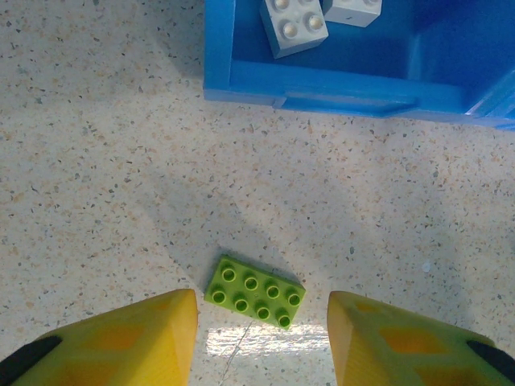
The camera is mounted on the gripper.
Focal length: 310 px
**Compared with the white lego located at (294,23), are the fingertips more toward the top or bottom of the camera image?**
bottom

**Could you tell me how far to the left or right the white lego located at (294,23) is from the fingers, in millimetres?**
18 millimetres right

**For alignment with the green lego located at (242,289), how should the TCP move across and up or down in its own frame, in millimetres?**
13 millimetres left, then 79 millimetres down

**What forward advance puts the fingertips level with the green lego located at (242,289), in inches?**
3.5 inches

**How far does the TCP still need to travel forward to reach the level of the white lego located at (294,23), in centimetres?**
14.1 centimetres

